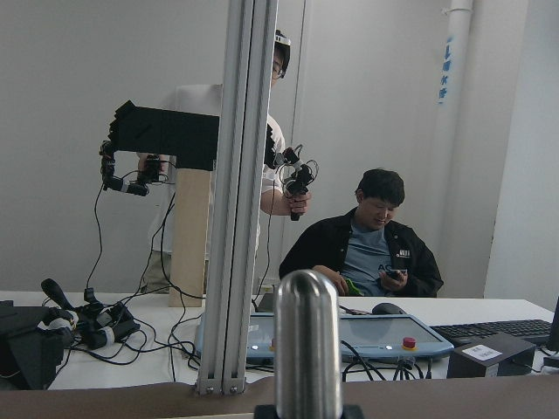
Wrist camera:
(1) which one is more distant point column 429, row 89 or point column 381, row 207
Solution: point column 429, row 89
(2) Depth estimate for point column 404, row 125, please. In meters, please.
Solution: 2.51
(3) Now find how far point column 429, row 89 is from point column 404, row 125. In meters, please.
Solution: 0.26
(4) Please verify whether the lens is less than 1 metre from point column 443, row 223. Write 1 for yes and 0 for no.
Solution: 0
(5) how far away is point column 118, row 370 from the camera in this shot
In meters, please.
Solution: 0.81
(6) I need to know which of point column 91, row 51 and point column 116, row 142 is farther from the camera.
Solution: point column 91, row 51
